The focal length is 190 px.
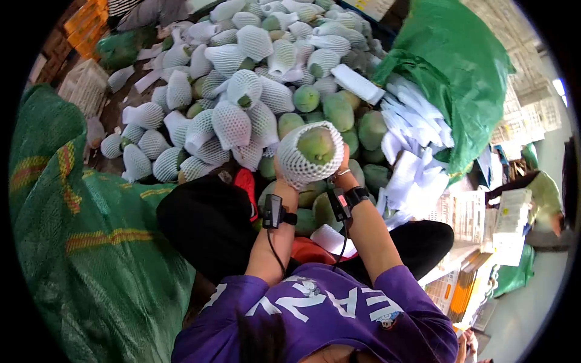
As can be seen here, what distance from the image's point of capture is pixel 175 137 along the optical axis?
623 mm

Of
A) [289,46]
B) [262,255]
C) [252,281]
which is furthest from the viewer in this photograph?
[289,46]

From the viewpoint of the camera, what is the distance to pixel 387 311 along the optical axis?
0.18m

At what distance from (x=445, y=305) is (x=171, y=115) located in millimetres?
1745

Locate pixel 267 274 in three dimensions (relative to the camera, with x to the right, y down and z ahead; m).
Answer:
(-0.054, 0.189, 0.348)

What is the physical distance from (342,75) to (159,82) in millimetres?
942

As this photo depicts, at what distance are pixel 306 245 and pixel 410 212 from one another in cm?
45.2

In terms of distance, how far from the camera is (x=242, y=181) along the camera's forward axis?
0.69 m

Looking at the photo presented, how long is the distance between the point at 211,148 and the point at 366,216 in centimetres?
55.7

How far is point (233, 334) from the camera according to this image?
0.15 meters

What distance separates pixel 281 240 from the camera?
1.258ft

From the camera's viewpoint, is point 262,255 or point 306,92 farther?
point 306,92

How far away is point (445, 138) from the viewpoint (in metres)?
0.50

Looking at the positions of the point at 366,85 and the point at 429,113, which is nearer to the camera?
the point at 429,113

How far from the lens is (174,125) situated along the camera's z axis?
0.62 meters

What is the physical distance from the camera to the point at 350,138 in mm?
683

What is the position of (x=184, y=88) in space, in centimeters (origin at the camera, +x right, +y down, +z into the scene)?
(-46.4, -39.8, 61.8)

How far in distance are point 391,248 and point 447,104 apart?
1.843ft

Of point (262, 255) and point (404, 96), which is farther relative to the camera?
point (404, 96)

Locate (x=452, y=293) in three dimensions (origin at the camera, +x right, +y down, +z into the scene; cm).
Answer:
(91.2, 64.2, 61.6)

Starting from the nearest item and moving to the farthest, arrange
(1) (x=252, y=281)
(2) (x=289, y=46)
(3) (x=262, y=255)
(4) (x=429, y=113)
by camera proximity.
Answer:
(1) (x=252, y=281) → (3) (x=262, y=255) → (4) (x=429, y=113) → (2) (x=289, y=46)

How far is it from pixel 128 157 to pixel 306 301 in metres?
0.79

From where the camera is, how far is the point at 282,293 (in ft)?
0.79
